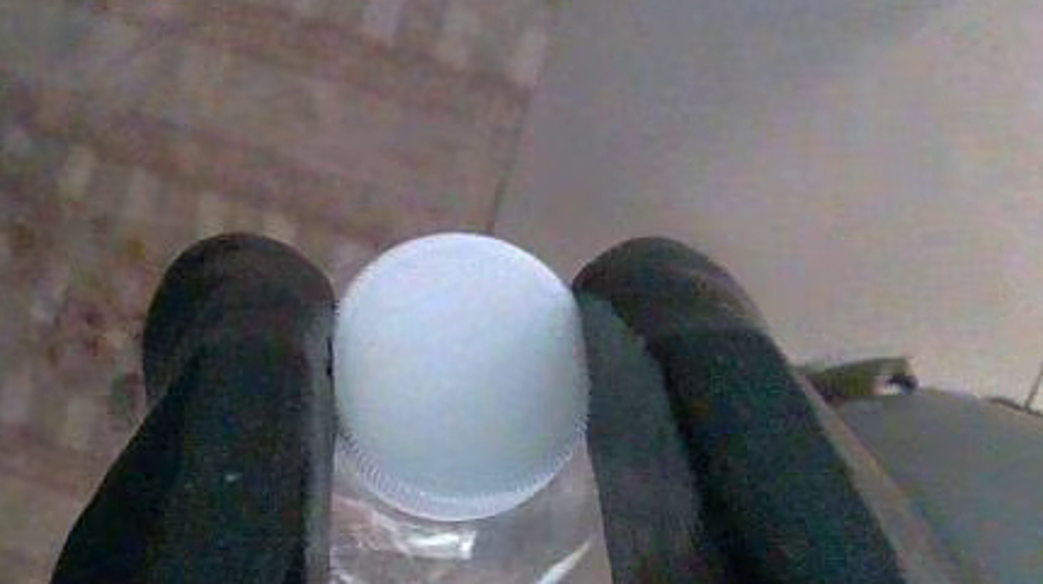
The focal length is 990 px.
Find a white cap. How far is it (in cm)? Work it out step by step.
Position in the image: (462, 379)
Endpoints: (459, 233), (459, 519)
Apparent span = 519 - 233 = 286 px
Physical span ≈ 2.8 cm
Distance = focal length * physical span / apparent span = 990 * 2.8 / 286 = 9.7 cm
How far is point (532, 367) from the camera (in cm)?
9.6
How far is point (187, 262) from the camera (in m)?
0.097
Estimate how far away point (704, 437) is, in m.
0.066
